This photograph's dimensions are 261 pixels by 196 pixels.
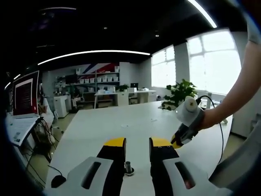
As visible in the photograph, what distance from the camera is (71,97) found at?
3.288m

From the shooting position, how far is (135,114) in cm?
86.7

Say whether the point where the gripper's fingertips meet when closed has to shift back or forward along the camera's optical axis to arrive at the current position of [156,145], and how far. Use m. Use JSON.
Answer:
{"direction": "back", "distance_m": 0.036}

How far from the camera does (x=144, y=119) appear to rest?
72.7 centimetres

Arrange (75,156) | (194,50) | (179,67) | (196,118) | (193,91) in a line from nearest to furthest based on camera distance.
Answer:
(196,118) < (75,156) < (193,91) < (194,50) < (179,67)

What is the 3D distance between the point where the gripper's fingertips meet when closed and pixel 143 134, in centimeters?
40.3

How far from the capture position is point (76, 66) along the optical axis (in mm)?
4755

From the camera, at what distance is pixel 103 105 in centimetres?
425.9

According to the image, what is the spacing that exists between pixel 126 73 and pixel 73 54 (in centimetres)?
377.0

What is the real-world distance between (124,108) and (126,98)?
215.1cm

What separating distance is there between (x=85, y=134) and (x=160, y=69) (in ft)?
14.071

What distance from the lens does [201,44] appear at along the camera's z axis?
173.6 cm

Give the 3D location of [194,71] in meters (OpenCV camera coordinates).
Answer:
(1.911, -0.918, 2.245)

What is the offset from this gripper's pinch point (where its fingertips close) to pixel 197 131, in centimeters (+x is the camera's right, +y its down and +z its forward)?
(19.1, 4.6, 7.9)

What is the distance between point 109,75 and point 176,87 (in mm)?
5291

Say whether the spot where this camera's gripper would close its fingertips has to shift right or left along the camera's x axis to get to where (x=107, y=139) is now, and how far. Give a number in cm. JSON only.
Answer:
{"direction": "left", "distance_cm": 15.9}

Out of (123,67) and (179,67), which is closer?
(179,67)

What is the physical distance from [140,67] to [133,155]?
6.130 meters

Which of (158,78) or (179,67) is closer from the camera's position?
(179,67)

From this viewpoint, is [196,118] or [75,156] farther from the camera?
[75,156]

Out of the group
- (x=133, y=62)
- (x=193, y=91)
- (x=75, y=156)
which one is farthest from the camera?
(x=133, y=62)

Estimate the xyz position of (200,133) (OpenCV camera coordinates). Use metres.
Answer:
(0.416, 0.220, 0.414)

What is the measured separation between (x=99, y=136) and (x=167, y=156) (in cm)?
49.9

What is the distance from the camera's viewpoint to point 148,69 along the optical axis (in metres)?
5.026

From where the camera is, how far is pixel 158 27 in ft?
7.005

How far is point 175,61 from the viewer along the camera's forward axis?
116.60 inches

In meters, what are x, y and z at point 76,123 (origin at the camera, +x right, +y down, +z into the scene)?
(-0.528, 0.204, 0.604)
